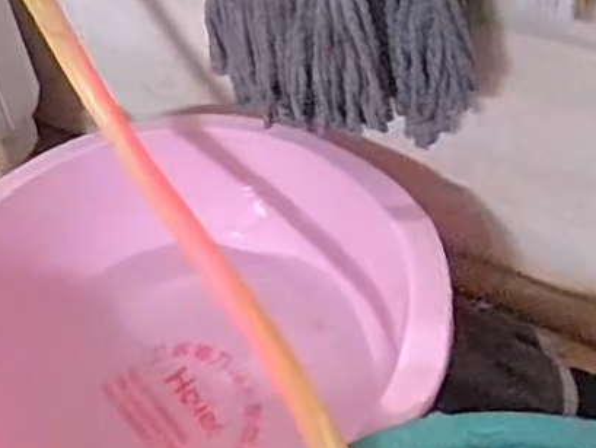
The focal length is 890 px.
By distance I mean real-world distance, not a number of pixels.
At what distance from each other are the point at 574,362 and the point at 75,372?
1.384 feet

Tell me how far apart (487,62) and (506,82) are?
22 millimetres

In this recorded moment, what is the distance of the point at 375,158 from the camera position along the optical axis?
763 millimetres

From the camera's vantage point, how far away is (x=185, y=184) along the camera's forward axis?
89.1cm

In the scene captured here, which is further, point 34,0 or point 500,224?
point 500,224

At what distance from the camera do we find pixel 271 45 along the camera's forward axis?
0.57m

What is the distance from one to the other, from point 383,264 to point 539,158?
0.497 feet

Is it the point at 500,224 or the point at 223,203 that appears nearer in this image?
the point at 500,224

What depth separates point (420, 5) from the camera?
21.13 inches

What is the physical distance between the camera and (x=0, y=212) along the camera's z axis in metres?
0.71

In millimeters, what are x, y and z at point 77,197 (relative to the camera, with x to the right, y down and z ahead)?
(-188, -23, 764)

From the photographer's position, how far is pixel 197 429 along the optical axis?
74.0 centimetres

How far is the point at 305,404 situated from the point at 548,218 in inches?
12.10

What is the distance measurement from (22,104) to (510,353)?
502 millimetres

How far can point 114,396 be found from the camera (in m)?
0.76

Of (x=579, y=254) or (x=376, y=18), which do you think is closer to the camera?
(x=376, y=18)

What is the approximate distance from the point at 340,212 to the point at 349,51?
19.6cm

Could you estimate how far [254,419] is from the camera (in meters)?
0.74

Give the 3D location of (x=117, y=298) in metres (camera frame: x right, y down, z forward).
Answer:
(-0.158, 0.064, 0.785)

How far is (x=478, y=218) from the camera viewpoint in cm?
77.1

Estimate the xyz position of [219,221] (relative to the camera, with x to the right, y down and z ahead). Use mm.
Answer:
(-76, -4, 868)

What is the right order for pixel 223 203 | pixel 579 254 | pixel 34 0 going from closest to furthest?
1. pixel 34 0
2. pixel 579 254
3. pixel 223 203

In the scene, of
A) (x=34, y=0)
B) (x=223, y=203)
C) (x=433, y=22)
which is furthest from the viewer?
(x=223, y=203)
